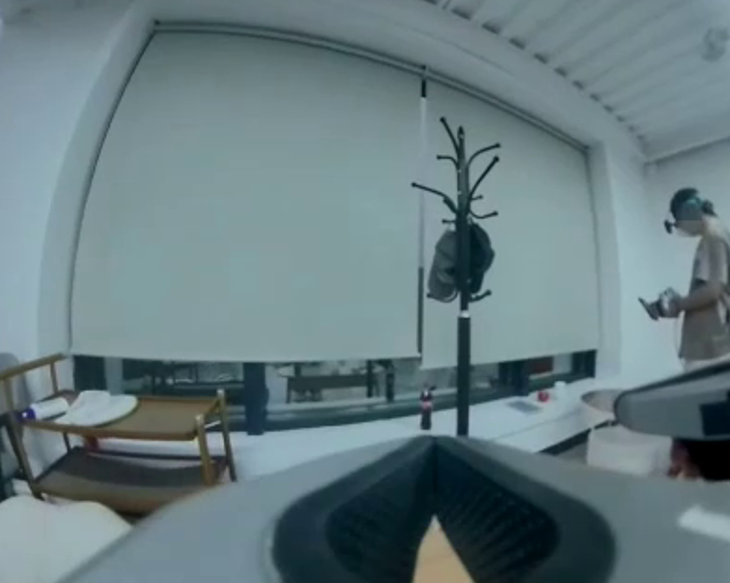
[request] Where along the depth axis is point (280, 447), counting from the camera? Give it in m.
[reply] approx. 1.14 m
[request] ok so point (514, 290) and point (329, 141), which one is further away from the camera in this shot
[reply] point (514, 290)
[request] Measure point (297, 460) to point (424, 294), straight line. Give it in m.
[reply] approx. 0.97 m
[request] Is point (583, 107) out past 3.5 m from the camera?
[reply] no
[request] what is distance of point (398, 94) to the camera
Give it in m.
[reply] approx. 1.44 m
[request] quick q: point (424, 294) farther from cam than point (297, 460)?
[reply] yes
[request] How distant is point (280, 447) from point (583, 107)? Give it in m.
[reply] approx. 2.97 m
